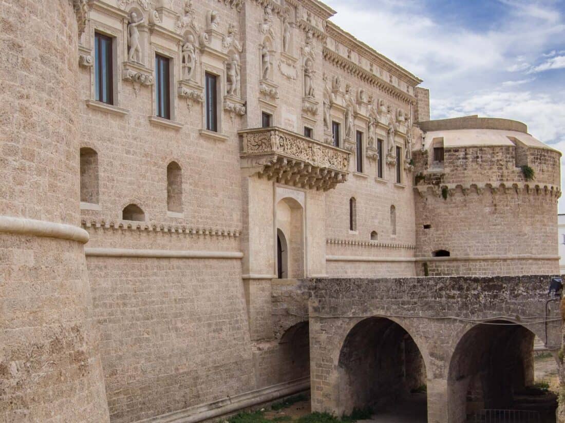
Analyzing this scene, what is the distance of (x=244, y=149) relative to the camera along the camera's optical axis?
69.8 ft

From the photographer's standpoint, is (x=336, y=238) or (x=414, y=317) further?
(x=336, y=238)

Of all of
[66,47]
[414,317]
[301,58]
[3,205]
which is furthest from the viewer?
[301,58]

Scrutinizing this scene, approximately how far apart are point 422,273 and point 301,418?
1364cm

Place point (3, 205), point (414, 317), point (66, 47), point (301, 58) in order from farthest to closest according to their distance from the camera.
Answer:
point (301, 58)
point (414, 317)
point (66, 47)
point (3, 205)

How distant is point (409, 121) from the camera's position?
33406mm

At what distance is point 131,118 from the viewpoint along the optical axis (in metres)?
17.6

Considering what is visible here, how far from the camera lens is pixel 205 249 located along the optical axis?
64.5ft

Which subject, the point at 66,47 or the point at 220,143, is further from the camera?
the point at 220,143

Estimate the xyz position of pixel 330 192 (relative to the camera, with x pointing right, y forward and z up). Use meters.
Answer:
(1.62, 26.11, 0.64)

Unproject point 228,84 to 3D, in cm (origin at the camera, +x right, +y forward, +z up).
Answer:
(-148, 2119, 347)

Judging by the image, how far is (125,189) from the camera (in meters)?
17.2

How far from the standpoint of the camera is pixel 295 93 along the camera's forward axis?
24297mm

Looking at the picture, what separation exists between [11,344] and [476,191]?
2536cm

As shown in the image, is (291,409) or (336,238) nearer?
(291,409)

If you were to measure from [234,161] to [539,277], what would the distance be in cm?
842

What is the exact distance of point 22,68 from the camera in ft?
32.4

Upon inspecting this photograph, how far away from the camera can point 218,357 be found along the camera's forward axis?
64.3 ft

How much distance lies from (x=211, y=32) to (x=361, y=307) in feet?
27.1

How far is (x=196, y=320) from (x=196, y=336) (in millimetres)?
384

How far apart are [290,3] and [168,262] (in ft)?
33.2

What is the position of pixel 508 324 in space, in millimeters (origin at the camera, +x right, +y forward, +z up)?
(5445, 18641, -2719)

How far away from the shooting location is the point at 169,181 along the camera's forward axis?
19.1 m
